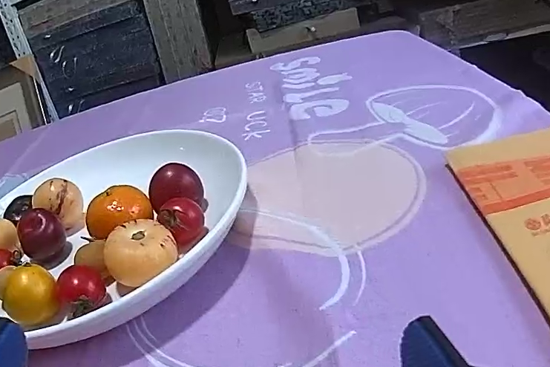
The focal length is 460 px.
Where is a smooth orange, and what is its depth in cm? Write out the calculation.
Pixel: (122, 203)
Edges: (86, 221), (146, 196)
Apparent span = sqrt((146 - 86)**2 + (221 - 196)**2) = 65 px
True span ~ 4.6 cm
Depth = focal length * true span / apparent span = 460 * 4.6 / 65 = 32.6 cm
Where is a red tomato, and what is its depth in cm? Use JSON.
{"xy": [81, 290], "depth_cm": 25.4}
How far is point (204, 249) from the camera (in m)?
0.248
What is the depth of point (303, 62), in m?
0.636
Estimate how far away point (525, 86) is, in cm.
122.4
